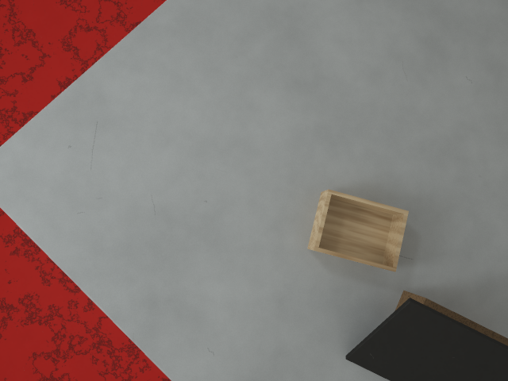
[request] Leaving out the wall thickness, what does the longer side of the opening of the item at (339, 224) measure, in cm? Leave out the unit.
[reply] 6.3
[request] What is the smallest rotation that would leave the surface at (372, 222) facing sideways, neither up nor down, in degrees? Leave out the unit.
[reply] 90
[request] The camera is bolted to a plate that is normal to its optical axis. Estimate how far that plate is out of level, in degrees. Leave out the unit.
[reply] 7
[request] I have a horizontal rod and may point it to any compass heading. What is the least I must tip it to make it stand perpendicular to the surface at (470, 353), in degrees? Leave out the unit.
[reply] 47
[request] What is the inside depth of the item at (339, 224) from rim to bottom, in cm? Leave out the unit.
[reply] 2.2
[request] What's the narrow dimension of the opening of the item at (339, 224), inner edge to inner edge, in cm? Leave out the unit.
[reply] 4.5
